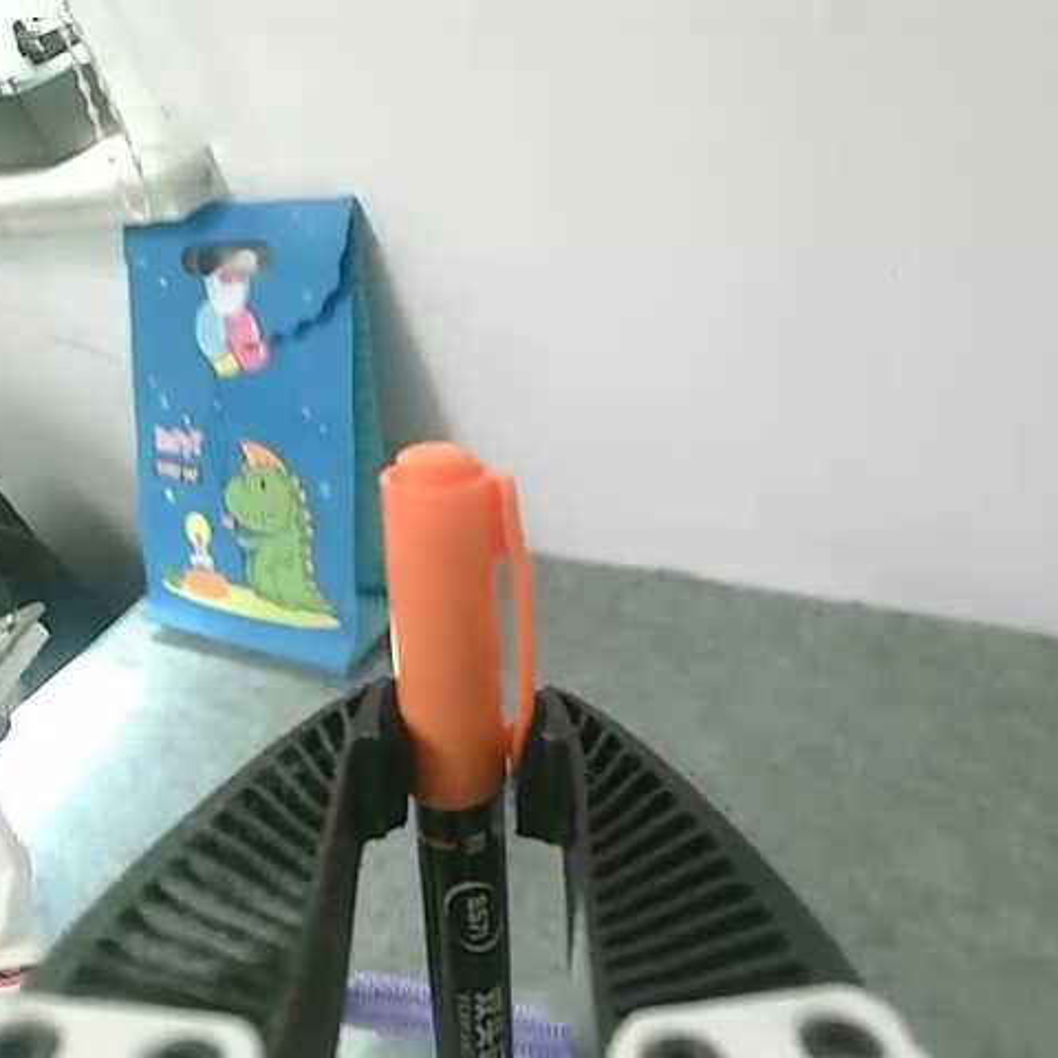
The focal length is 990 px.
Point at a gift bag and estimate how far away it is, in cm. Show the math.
Position in the image: (261, 430)
Opposite edges: (246, 203), (273, 658)
Apparent span = √((273 − 246)² + (658 − 203)²) = 456 px
Actual span ≈ 27.5 cm
Depth = focal length × actual span / apparent span = 990 × 27.5 / 456 = 59.7 cm
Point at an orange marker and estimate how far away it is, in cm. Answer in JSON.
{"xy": [452, 598], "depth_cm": 11.0}
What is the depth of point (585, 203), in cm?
47.8
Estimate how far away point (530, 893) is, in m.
0.444
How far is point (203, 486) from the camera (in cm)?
63.6
